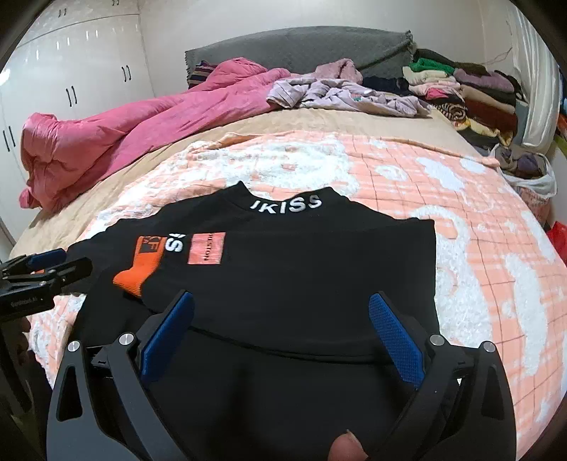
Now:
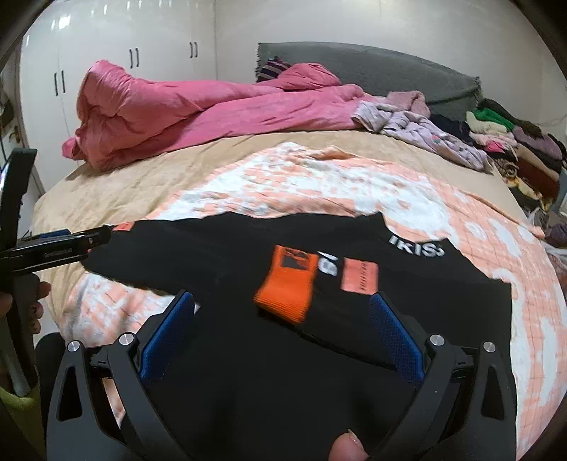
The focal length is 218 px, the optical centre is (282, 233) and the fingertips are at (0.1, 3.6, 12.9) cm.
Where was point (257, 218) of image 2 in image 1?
[141, 219]
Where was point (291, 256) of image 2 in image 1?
[147, 243]
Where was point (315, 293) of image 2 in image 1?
[158, 269]
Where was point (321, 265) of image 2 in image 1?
[168, 245]
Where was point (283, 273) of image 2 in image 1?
[139, 258]
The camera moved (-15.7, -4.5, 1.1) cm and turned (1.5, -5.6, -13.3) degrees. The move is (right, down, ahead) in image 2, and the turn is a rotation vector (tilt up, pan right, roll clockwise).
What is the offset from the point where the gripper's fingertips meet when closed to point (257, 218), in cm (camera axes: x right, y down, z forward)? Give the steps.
Match in image 1: (141, 219)
Lens distortion: too large to triangulate
Depth by eye ≈ 32.0 cm
Right of the camera = (x - centre x) × depth / focal length = (257 - 282) × 32.0 / 218 = -3.7 cm
Down from the camera = (y - centre y) × depth / focal length = (218 - 233) × 32.0 / 218 = -2.2 cm
Offset = (right, down, depth) - fingertips = (-3.7, -2.2, 32.0) - (0.1, 3.6, 12.9) = (-3.8, -5.8, 19.1) cm
Is that point where the fingertips would close? no
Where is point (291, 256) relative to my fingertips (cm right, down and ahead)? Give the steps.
Match in image 1: (147, 243)
Lens distortion: too large to triangulate
Depth by eye ≈ 24.3 cm
Right of the camera = (x - centre x) × depth / focal length = (291 - 282) × 24.3 / 218 = 1.0 cm
Down from the camera = (y - centre y) × depth / focal length = (256 - 233) × 24.3 / 218 = 2.6 cm
Offset = (right, down, depth) - fingertips = (1.0, 2.6, 24.3) - (0.1, 3.6, 12.9) = (0.9, -1.0, 11.4) cm
Is that point where the fingertips would close? no
